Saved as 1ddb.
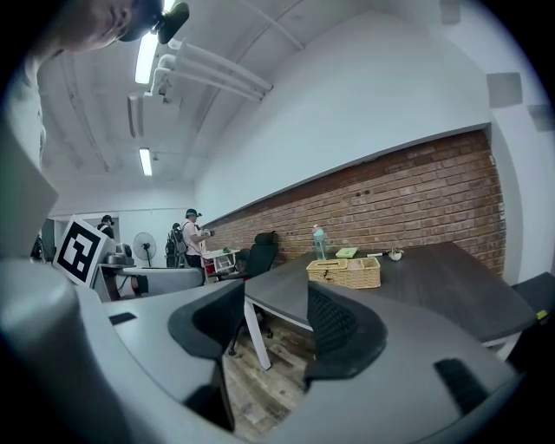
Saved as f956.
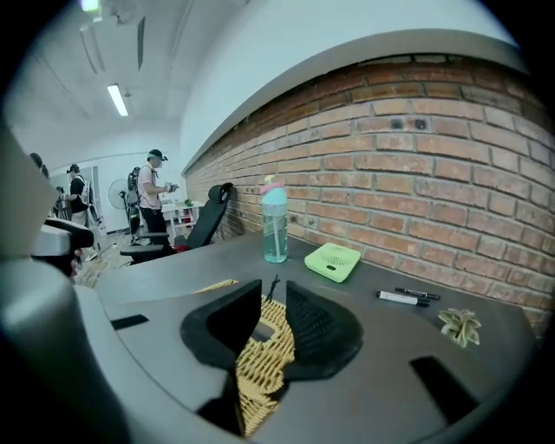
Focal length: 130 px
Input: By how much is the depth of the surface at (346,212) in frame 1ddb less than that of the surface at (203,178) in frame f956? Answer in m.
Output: 0.69
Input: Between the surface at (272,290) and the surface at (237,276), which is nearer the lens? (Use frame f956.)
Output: surface at (272,290)
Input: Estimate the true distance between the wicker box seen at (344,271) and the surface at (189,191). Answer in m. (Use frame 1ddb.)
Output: 4.97
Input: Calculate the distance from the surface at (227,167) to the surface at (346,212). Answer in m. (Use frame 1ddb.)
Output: 2.04
